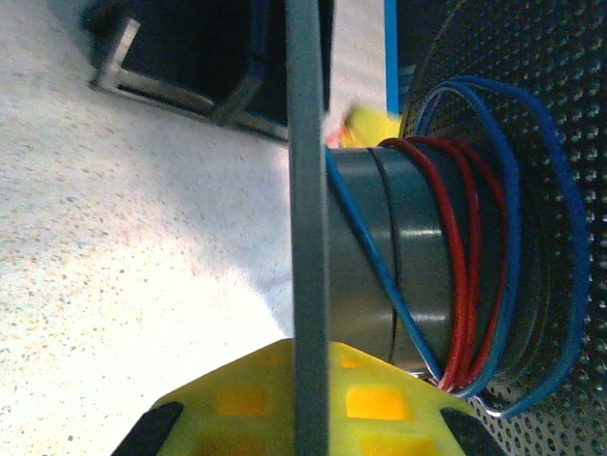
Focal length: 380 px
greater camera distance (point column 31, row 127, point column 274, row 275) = point column 274, row 275
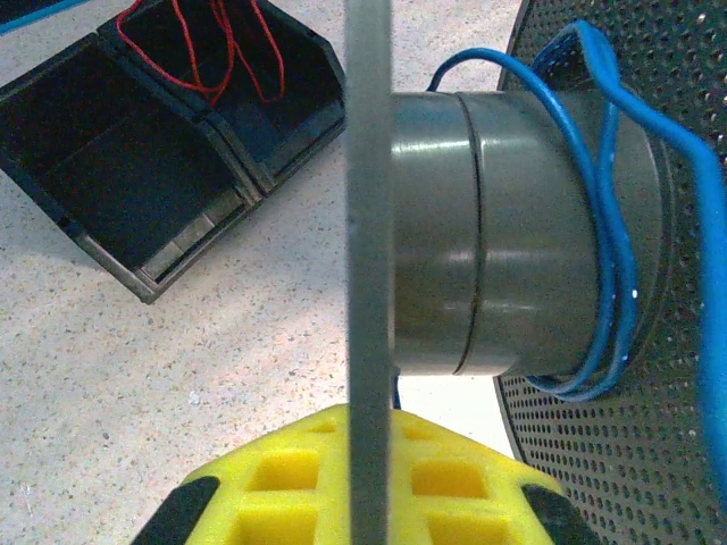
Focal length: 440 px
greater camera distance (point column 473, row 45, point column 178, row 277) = point column 473, row 45
